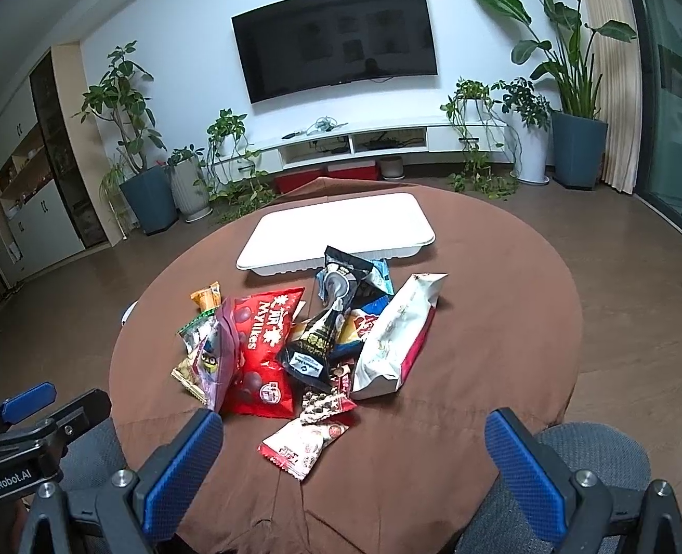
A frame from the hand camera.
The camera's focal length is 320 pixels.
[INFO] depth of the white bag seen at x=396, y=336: 28 cm.
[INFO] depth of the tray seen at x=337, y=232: 52 cm.
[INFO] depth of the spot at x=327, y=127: 226 cm.
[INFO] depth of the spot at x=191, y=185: 243 cm.
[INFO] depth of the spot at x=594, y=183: 183 cm.
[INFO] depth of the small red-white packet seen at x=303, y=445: 21 cm.
